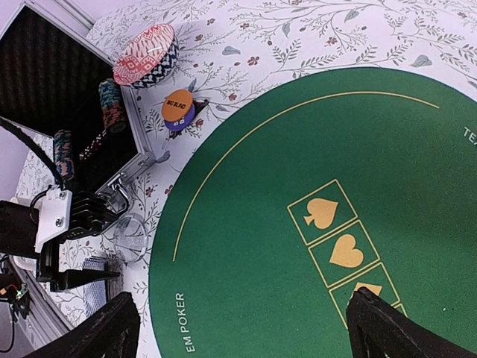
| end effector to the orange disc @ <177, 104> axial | 26.4cm |
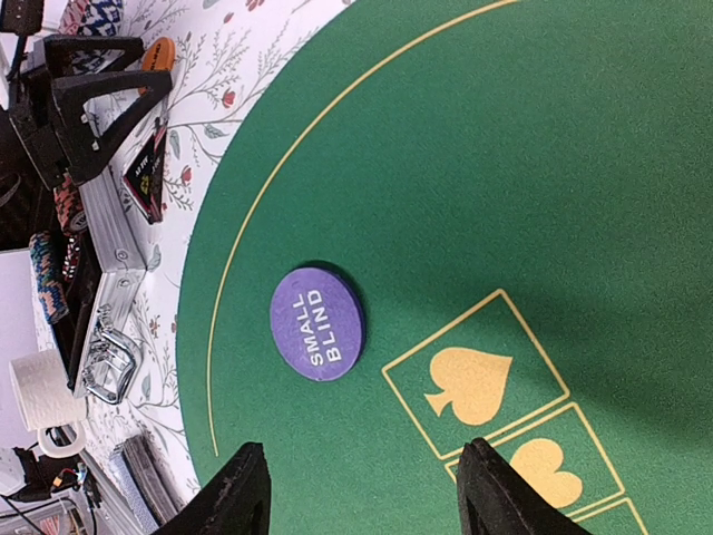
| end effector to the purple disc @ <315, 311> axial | 6.5cm |
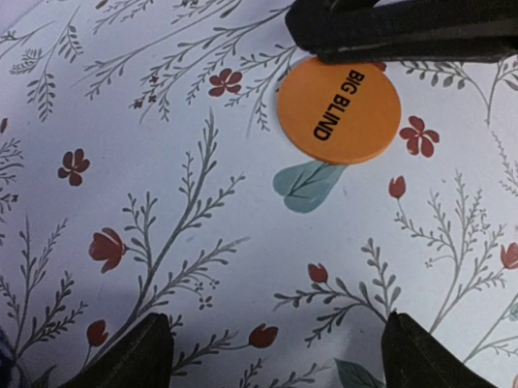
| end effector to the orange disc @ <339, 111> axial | 5.7cm |
